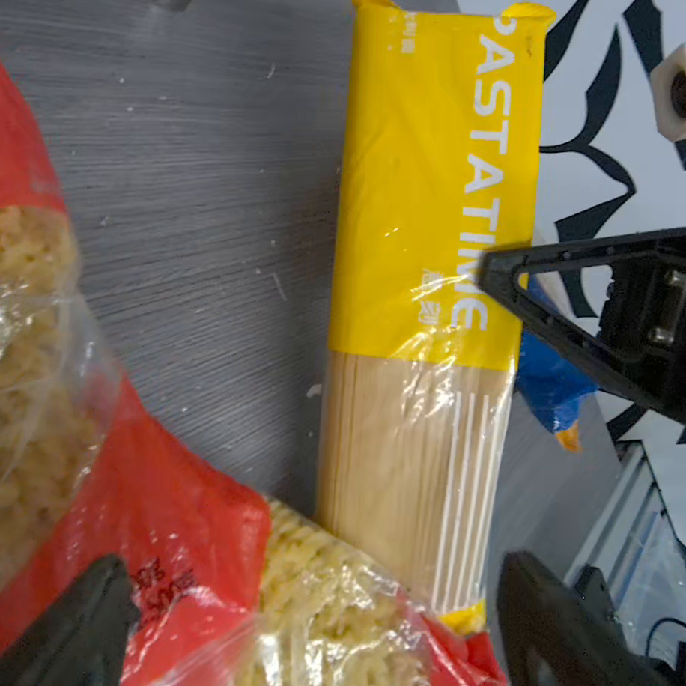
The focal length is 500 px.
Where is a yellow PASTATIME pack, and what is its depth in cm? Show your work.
Position in the image: (444, 100)
Edges: (343, 165), (536, 184)
Size in pixels = √((536 - 343)² + (184 - 165)²) = 194 px
Physical size ≈ 7.9 cm
Distance = focal length · physical size / size in pixels = 500 · 7.9 / 194 = 20.4 cm
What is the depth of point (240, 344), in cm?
25.4
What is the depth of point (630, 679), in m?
0.064
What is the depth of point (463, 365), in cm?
20.8
